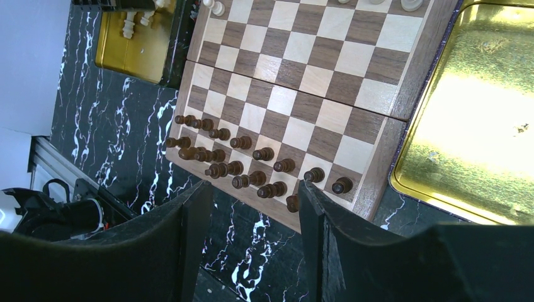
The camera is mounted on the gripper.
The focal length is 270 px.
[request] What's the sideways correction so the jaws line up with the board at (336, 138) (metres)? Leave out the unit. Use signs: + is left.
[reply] -0.078
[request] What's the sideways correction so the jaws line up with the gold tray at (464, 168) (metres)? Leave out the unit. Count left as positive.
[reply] -0.181
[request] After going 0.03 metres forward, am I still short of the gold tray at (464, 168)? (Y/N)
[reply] Y
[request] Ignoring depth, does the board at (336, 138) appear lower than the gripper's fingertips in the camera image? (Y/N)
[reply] N
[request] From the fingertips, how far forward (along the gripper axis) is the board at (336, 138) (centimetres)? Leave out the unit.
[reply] 10.2
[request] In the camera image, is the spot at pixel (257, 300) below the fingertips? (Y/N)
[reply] Y
